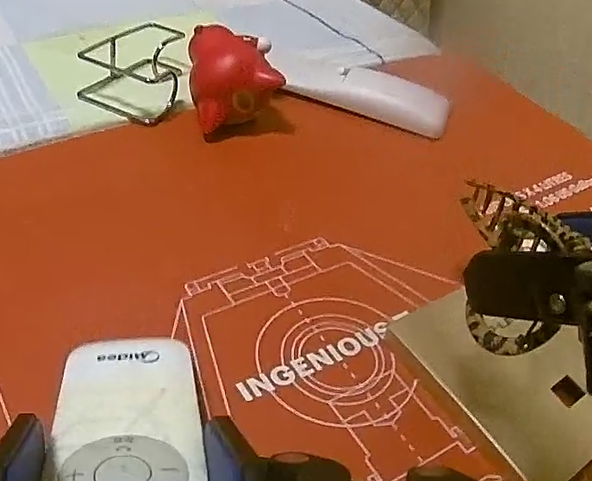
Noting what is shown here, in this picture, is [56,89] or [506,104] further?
[506,104]

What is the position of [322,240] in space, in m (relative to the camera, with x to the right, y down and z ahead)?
(0.012, 0.000, 0.284)

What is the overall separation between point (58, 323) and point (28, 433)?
107mm

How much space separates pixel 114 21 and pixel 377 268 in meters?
0.302

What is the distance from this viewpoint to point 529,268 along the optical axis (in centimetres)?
17.0

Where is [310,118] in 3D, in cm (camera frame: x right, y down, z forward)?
(1.0, -7.0, 36.8)

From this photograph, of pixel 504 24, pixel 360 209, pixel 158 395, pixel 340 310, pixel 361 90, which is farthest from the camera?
pixel 504 24

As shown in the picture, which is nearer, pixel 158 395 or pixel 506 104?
pixel 158 395

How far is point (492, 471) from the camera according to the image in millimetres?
202

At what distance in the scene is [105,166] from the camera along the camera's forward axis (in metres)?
0.309

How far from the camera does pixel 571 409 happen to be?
0.217m

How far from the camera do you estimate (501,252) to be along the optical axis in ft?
0.589

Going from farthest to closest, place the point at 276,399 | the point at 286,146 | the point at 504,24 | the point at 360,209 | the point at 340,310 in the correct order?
the point at 504,24
the point at 286,146
the point at 360,209
the point at 340,310
the point at 276,399

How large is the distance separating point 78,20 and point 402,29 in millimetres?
253

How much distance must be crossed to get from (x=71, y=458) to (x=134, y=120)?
0.243 m

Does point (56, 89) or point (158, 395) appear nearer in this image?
point (158, 395)

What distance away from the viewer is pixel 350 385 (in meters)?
0.224

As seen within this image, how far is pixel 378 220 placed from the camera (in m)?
0.301

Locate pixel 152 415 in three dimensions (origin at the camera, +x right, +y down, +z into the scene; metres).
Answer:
(-0.034, 0.043, 0.150)

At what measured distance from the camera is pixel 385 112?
367 millimetres

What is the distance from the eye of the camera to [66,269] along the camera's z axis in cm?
24.9

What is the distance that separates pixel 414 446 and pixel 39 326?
0.142 metres

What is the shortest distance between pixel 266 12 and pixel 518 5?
59.5 centimetres
